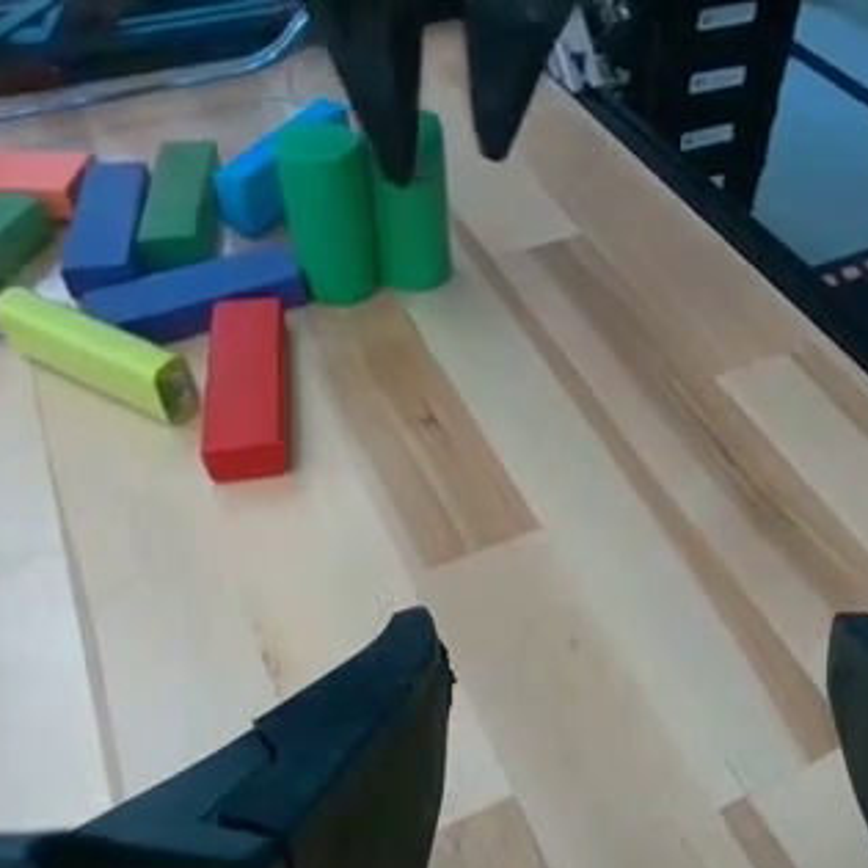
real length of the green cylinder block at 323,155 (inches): 2.5
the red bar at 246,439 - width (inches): 1.1
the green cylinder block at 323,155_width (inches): 1.2
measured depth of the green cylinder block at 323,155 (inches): 11.8
